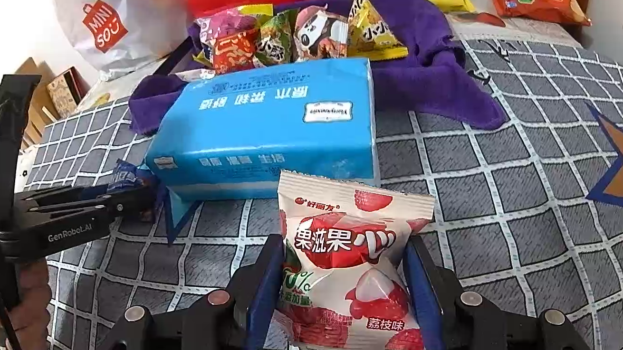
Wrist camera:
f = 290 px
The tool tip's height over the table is 1.5 inches.
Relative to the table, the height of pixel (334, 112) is 2.2 inches.
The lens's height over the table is 6.3 inches.
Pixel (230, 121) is 2.3 inches above the table.
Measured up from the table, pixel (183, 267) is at 0.0 inches.
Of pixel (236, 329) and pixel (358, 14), pixel (236, 329) is higher.
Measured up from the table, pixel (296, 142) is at 2.1 inches.
